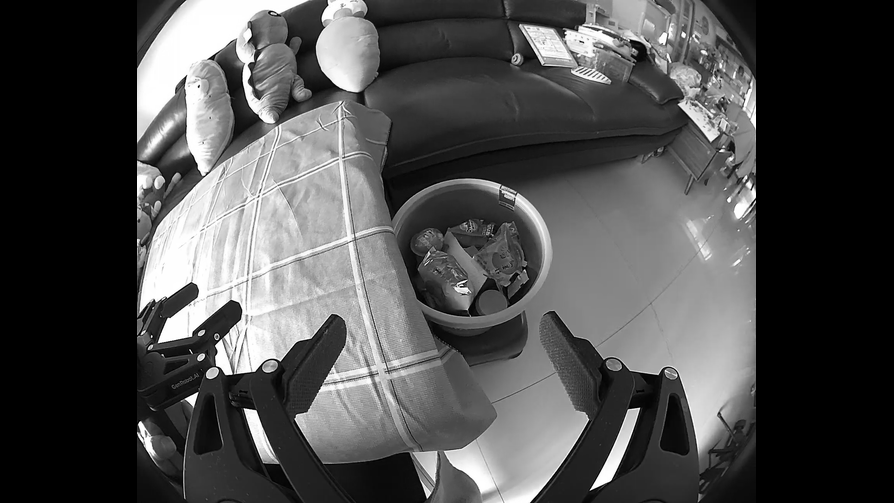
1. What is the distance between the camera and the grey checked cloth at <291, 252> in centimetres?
25.9 cm
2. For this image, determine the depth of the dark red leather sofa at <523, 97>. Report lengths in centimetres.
54.7 cm
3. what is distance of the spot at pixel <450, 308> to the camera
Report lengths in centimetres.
30.9 cm
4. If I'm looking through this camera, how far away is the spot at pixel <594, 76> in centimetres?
67.1 cm
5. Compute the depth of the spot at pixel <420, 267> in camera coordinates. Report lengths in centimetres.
32.9 cm
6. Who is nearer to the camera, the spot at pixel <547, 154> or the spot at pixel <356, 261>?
the spot at pixel <356, 261>
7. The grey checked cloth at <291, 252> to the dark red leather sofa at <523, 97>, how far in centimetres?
66.9 cm
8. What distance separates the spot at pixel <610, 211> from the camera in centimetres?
86.4 cm
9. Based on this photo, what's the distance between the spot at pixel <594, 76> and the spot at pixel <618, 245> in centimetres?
75.1 cm
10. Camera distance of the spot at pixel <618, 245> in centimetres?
78.4 cm
